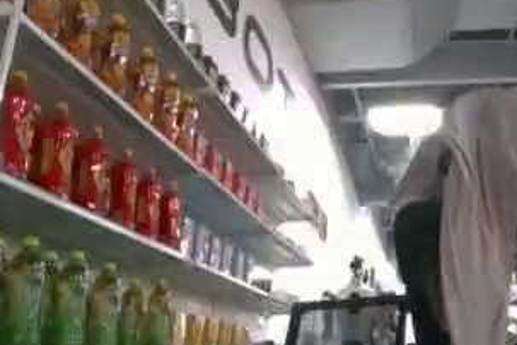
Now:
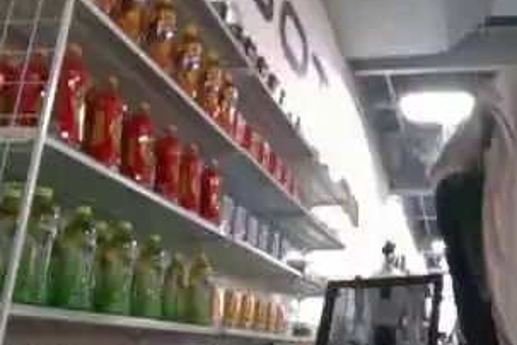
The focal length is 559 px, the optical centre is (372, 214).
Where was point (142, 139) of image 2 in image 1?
[94, 166]
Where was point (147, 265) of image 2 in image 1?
[102, 295]
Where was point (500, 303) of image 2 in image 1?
[459, 336]
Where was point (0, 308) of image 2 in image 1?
out of view
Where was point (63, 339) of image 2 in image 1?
out of view
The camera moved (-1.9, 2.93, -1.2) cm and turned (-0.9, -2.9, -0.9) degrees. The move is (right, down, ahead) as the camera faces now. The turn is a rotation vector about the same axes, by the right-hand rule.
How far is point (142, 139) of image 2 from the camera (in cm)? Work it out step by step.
Same point in image 1: (94, 166)
Lens distortion: small
With the camera's turn undone = (94, 166) rotated by (0.9, 2.9, 0.9) degrees = (129, 154)
Shift in y = 154 - 139 = 15 px
Pixels from centre = 154 - 214 = -60 px
Depth = (focal length · move down - pixels from centre · move ahead) / shift = (559 · 2.93 - (-60) · (-1.2)) / 15 = (1637.87 - 72) / 15 = 1565.87 / 15 = 104.4 cm
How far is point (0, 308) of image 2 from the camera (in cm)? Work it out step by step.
Same point in image 1: out of view, so can't triangulate
Estimated depth ≈ 71.3 cm
